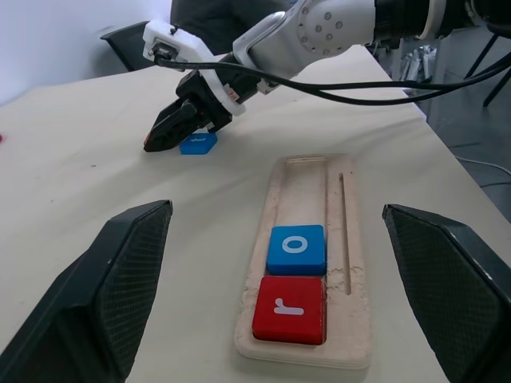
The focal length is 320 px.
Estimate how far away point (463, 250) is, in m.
0.066
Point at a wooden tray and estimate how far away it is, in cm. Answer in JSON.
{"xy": [351, 264], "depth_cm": 15.8}
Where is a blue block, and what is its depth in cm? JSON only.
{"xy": [198, 143], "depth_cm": 31.0}
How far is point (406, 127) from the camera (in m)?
0.283
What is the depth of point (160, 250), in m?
0.092
